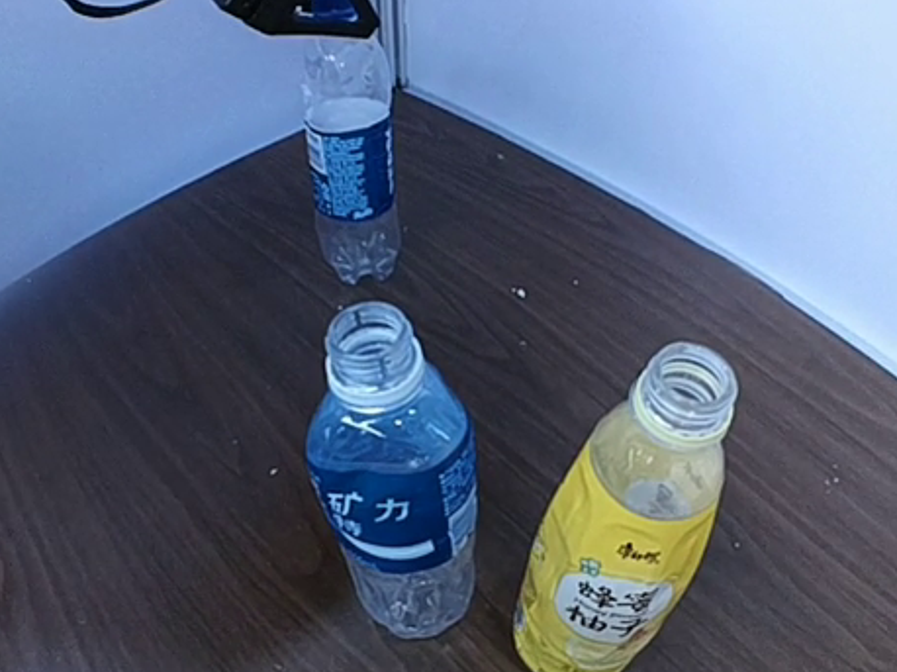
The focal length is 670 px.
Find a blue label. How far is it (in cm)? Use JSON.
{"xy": [410, 522], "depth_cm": 23.7}
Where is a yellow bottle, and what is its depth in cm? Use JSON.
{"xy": [627, 526], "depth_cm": 20.9}
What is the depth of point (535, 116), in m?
0.67
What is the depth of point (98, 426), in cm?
42.9
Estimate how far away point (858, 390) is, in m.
0.47
